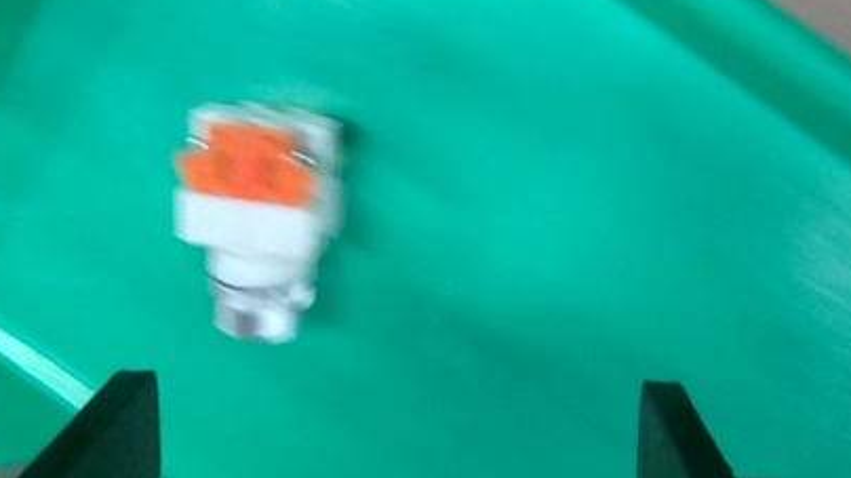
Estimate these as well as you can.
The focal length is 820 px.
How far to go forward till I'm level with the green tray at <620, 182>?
about 7 centimeters
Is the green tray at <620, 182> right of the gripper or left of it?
right
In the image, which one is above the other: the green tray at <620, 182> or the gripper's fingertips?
the green tray at <620, 182>
